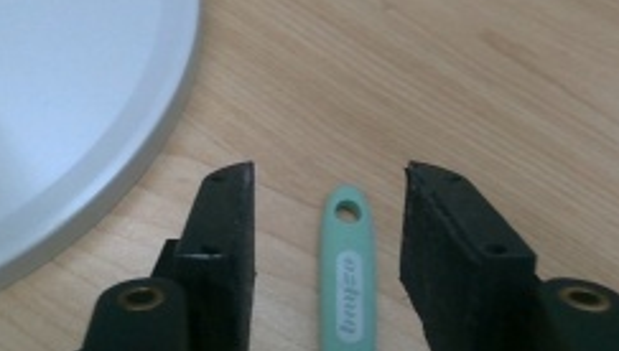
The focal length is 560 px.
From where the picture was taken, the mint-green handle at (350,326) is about 14.4 cm away.
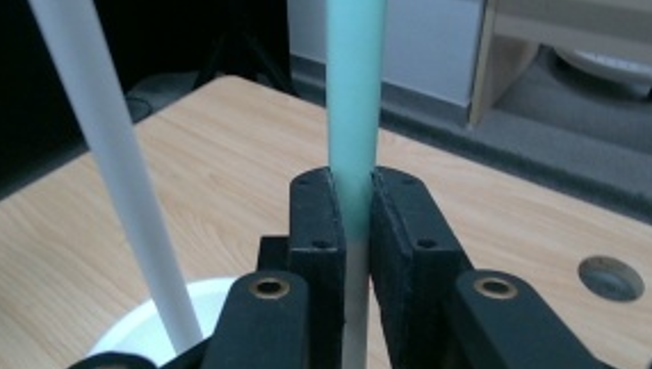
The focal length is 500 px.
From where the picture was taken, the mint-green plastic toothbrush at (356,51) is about 8.7 cm away.
